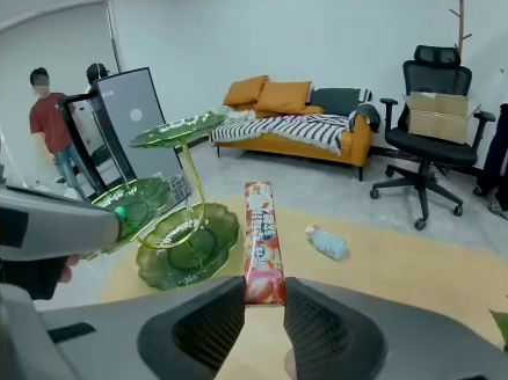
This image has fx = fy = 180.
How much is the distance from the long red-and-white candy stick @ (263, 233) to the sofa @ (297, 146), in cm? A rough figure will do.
Somewhere around 137cm.
